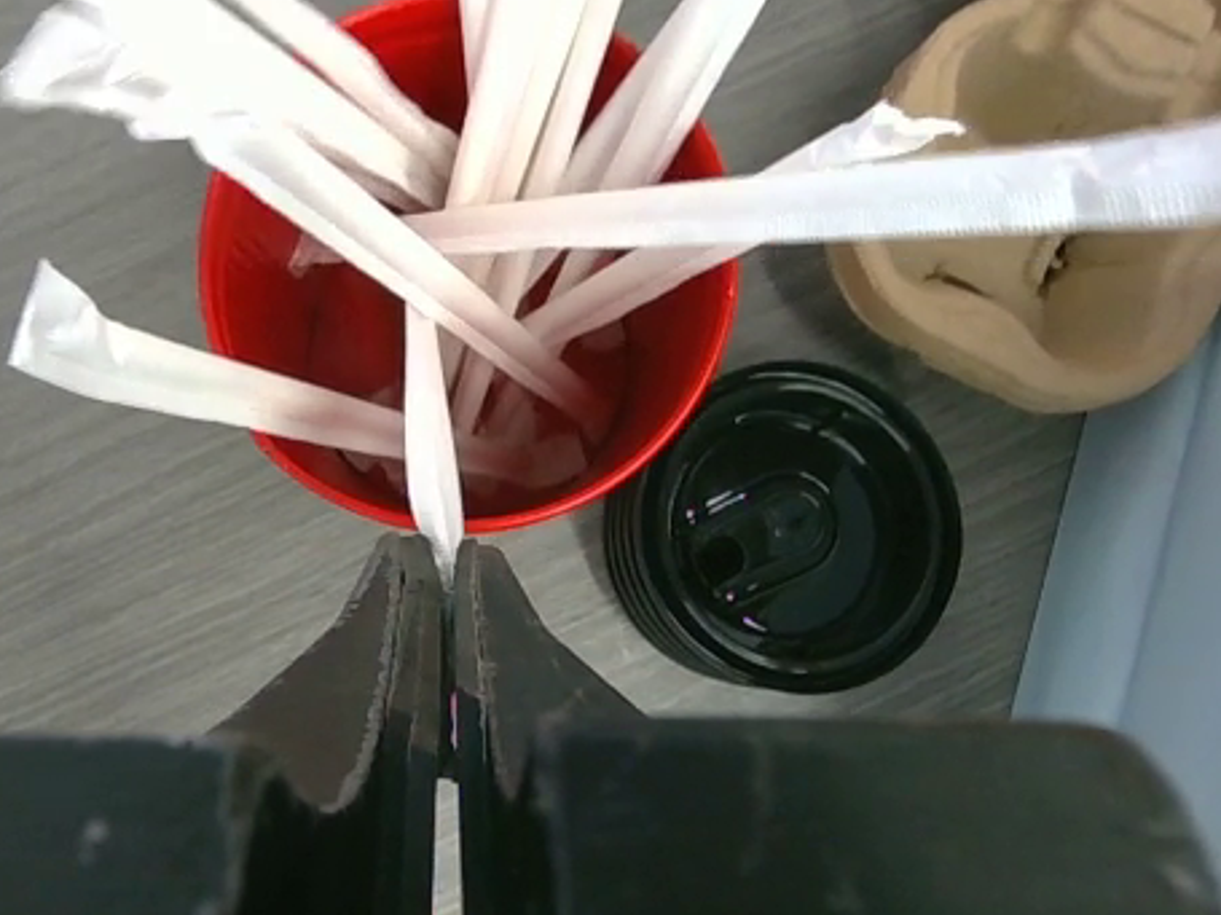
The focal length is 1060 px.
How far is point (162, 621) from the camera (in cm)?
34.7
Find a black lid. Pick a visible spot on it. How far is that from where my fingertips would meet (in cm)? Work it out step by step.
Where the fingertips would meet: at (442, 564), depth ≈ 14.9 cm
Black lid: at (782, 548), depth ≈ 29.1 cm
Forward = object depth − fingertip depth = 29.1 − 14.9 = 14.2 cm
Right of the fingertips ≈ 9.1 cm
Down from the fingertips ≈ 1.3 cm
Distance = √(forward² + right² + down²) = √(14.2² + 9.1² + 1.3²) = 16.9 cm
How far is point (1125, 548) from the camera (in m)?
0.302
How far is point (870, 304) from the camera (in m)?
0.295
